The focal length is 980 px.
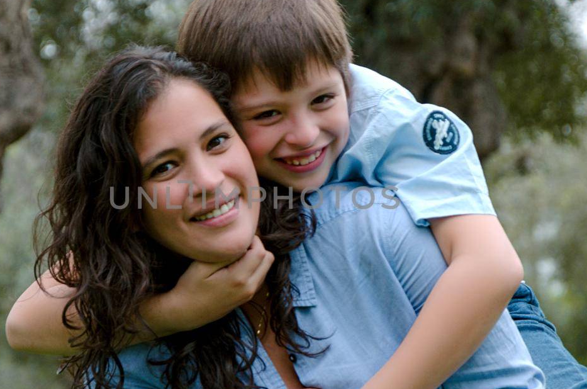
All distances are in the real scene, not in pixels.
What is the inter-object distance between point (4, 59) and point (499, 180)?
42.6 ft

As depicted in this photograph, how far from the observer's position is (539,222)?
22267 mm

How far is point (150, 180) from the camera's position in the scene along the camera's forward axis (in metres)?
2.19

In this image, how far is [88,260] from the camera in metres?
2.26

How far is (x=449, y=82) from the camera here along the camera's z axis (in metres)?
9.19

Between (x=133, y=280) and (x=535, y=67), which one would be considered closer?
(x=133, y=280)

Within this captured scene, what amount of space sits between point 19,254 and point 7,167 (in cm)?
146

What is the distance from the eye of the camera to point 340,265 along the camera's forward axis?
7.46 ft

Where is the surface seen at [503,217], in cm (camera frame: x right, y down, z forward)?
(422, 46, 1995)

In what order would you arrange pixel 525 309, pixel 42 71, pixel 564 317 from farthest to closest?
pixel 564 317 → pixel 42 71 → pixel 525 309

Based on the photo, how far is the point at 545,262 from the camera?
75.0ft

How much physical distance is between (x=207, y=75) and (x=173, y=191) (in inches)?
13.2

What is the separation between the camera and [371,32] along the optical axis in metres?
9.17

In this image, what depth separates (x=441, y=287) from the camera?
2.10m

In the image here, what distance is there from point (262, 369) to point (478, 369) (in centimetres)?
49

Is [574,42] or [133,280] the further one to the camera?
[574,42]

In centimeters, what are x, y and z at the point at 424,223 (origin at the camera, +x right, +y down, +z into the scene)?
(30, 7, 225)

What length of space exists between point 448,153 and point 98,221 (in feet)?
2.75

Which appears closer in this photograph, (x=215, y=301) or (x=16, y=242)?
(x=215, y=301)

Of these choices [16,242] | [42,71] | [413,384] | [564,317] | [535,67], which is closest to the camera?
[413,384]

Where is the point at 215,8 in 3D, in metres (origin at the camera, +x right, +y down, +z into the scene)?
(-0.19, -0.46, 2.41)

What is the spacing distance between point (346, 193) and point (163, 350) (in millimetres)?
578

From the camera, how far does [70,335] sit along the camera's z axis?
2397 millimetres
